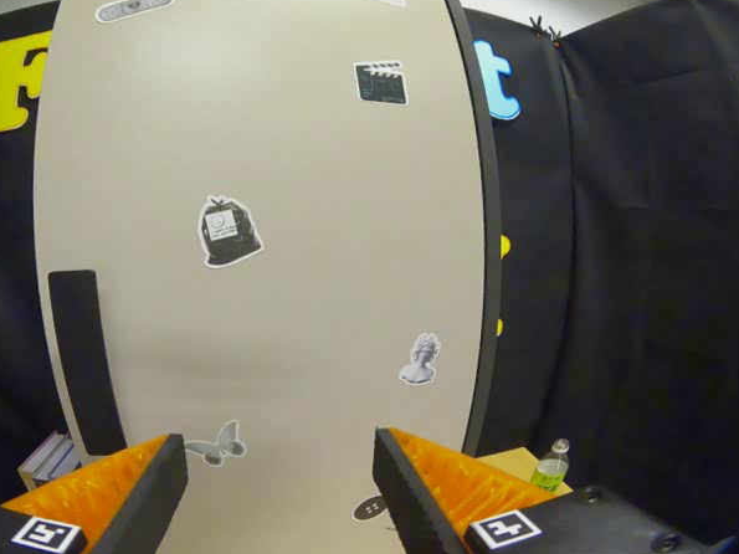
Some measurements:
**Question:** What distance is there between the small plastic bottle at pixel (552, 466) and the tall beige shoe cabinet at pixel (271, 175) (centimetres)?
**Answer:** Roughly 64.9 centimetres.

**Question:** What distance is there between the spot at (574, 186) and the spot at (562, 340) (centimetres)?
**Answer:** Roughly 50.2 centimetres.

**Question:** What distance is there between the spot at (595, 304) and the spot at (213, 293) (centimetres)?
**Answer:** Roughly 106.0 centimetres.

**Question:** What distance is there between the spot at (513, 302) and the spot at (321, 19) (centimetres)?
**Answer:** Roughly 93.7 centimetres.

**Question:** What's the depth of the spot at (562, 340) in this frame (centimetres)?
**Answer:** Roughly 110.7 centimetres.

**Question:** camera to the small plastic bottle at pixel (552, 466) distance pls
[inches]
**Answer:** Roughly 22.0 inches.

